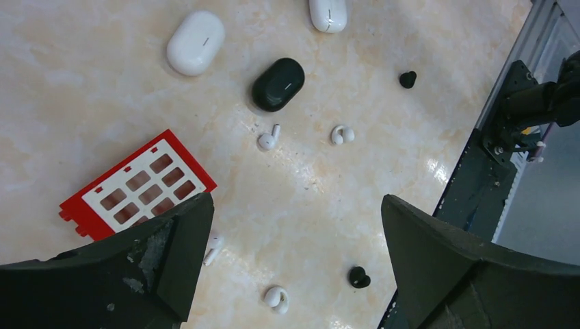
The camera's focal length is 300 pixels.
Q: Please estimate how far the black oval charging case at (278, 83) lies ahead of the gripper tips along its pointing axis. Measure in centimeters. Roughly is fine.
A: 18 cm
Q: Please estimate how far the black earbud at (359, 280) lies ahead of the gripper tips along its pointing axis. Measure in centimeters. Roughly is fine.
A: 4 cm
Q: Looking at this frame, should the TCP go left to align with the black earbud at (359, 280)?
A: no
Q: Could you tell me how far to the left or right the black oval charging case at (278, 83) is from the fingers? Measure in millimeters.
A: left by 17 mm
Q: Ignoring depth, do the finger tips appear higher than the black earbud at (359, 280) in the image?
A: yes
